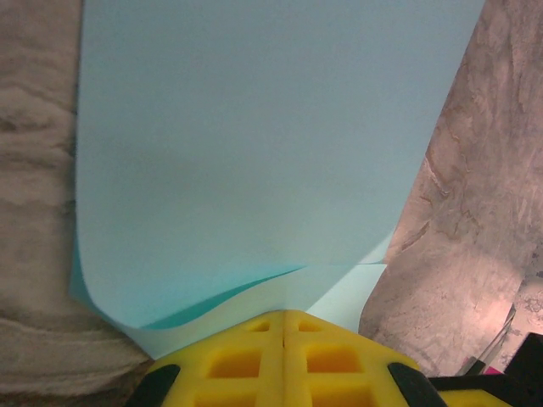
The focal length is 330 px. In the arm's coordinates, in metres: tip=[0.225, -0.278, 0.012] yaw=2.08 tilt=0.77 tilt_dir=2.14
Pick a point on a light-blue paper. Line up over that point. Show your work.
Light-blue paper: at (255, 131)
Where the gripper would land: (277, 327)
Offset right in the image ≈ -0.007 m
Offset up in the image ≈ 0.055 m
Image right, in the arm's axes = (cos(yaw), sin(yaw)) = (cos(2.08), sin(2.08)) = (-0.487, 0.873)
Image up, in the arm's axes = (-sin(yaw), cos(yaw)) = (-0.873, -0.487)
Move = offset right * image right + offset up * image up = -0.007 * (-0.487, 0.873) + 0.055 * (-0.873, -0.487) = (-0.045, -0.033) m
New position = tip + move = (0.225, -0.278) + (-0.045, -0.033) = (0.180, -0.311) m
Length of the move = sqrt((-0.045)^2 + (-0.033)^2) = 0.056 m
Lined up before moving (within 0.02 m)? 0.056 >= 0.02, so no
